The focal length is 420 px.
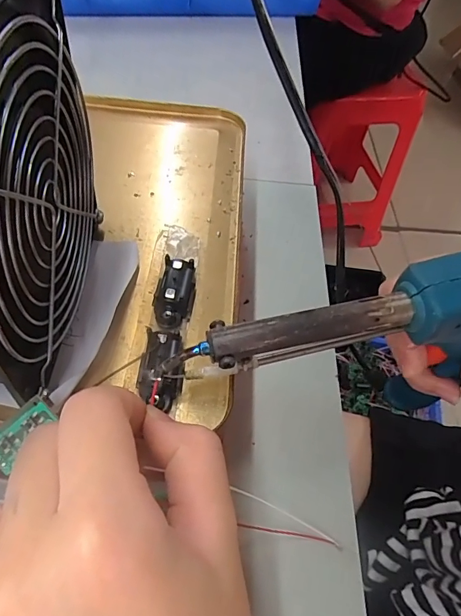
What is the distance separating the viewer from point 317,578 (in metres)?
0.203

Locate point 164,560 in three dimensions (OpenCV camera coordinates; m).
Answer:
(-0.016, 0.059, 0.098)

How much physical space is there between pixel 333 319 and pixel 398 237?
1392 millimetres

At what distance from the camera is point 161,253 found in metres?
0.224

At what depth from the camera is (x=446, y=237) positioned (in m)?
1.470

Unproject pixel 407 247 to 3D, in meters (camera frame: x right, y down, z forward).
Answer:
(0.575, -0.199, 1.432)

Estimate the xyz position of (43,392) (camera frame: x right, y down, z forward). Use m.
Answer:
(-0.076, 0.034, 0.163)

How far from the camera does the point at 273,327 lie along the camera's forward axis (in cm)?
16.2

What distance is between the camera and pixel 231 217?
0.246 meters

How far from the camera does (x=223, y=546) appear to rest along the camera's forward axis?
121mm

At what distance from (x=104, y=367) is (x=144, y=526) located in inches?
3.78

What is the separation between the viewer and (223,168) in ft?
0.888

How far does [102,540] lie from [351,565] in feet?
0.532

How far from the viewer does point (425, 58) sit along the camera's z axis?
1.967 m

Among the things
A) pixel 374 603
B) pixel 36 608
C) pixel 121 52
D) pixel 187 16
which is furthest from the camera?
pixel 187 16

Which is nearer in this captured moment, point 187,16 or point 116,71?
point 116,71

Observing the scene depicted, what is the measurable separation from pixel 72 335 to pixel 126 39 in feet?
1.451

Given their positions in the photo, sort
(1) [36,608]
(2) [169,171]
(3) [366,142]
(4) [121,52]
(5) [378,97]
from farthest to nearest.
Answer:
(3) [366,142] > (5) [378,97] > (4) [121,52] > (2) [169,171] > (1) [36,608]

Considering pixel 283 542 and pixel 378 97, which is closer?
pixel 283 542

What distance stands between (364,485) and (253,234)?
0.232 m

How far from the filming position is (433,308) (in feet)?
0.525

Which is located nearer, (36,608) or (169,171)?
(36,608)

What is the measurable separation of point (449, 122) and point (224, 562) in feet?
6.615
